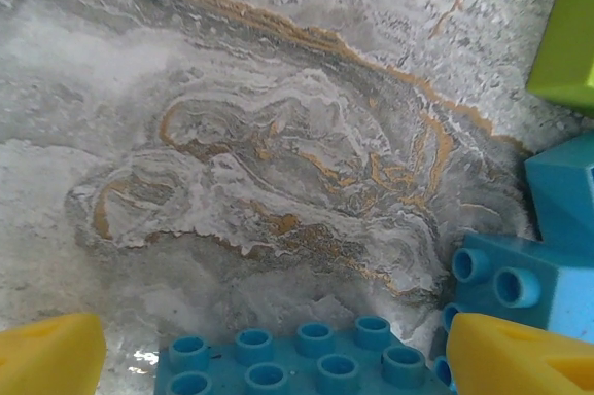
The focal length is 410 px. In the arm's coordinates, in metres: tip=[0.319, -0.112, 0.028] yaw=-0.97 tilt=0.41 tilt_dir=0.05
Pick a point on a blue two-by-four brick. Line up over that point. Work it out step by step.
Blue two-by-four brick: at (295, 385)
Where the gripper would land: (268, 322)
Gap right in the image ~ 0.003 m
Gap up in the image ~ -0.008 m
Image right, in the arm's axes = (cos(yaw), sin(yaw)) = (cos(-0.97), sin(-0.97)) = (0.565, -0.825)
Image up, in the arm's axes = (-sin(yaw), cos(yaw)) = (0.825, 0.565)
Move = gap right * image right + gap up * image up = 0.003 * (0.565, -0.825) + (-0.008) * (0.825, 0.565) = (-0.005, -0.007) m
Goal = tip + move = (0.319, -0.112) + (-0.005, -0.007) = (0.314, -0.119) m
Distance to move = sqrt((-0.005)**2 + (-0.007)**2) = 0.009 m
Lined up before moving (within 0.02 m)? 0.009 < 0.02, so yes
